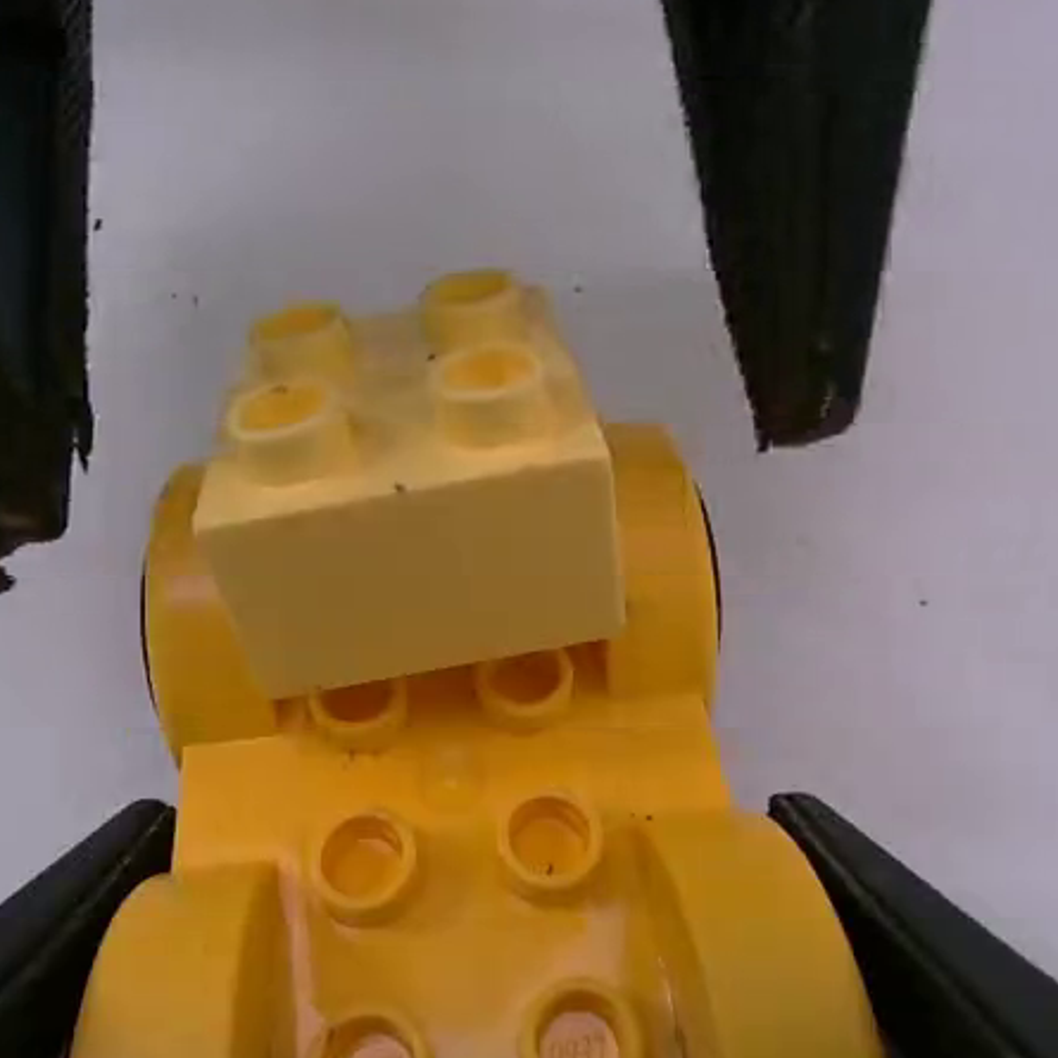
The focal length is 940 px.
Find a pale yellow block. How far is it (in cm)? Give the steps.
Pixel: (429, 583)
Edges: (193, 519), (609, 442)
Size in the image = √((609 − 193)² + (519 − 442)²) = 423 px
Actual size ≈ 3.4 cm
Depth = focal length × actual size / size in the image = 940 × 3.4 / 423 = 7.6 cm
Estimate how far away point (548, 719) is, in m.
0.090
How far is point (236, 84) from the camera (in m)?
0.213
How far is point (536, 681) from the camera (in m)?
0.093
